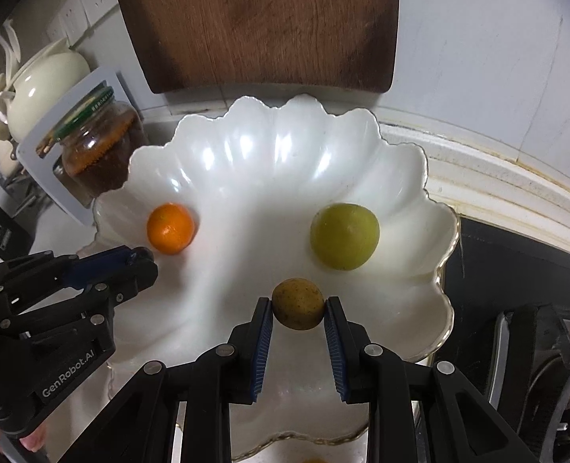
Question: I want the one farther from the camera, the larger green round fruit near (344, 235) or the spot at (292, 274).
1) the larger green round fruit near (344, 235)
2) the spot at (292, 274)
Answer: 2) the spot at (292, 274)

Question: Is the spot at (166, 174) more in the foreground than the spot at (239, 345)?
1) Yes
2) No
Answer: 2) No

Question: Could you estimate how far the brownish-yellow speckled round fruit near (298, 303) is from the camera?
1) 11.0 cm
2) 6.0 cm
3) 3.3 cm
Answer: 1) 11.0 cm

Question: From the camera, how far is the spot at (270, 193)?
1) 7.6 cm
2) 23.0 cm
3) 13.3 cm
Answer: 2) 23.0 cm

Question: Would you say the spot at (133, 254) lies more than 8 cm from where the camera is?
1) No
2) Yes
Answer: 2) Yes

